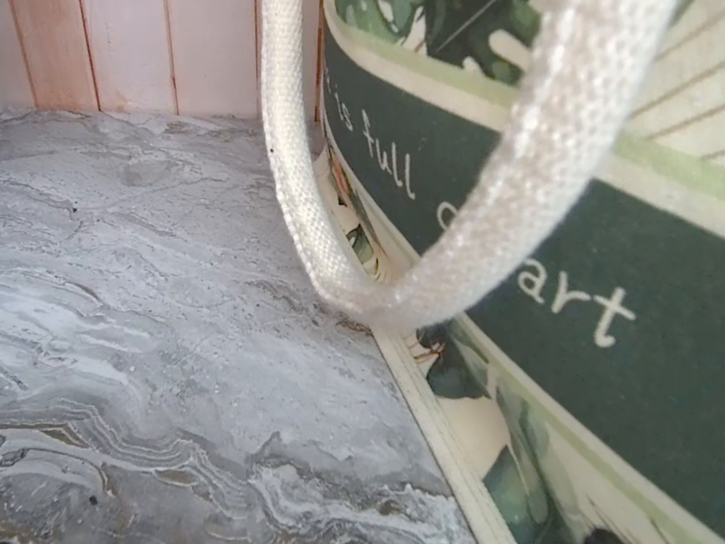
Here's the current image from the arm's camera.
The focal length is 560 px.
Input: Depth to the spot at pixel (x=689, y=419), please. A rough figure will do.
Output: Along the camera's viewing axis, the spot at pixel (x=689, y=419) is 0.13 m out.
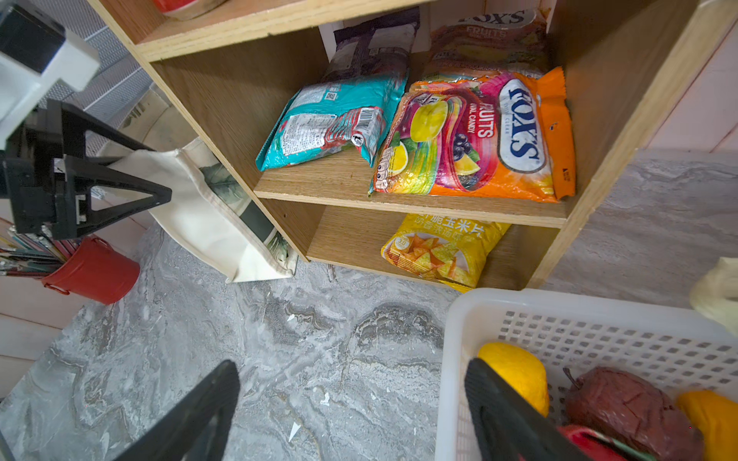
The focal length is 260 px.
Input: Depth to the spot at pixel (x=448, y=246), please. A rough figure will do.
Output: Along the camera's viewing axis, the spot at pixel (x=448, y=246) is 0.34 m out.
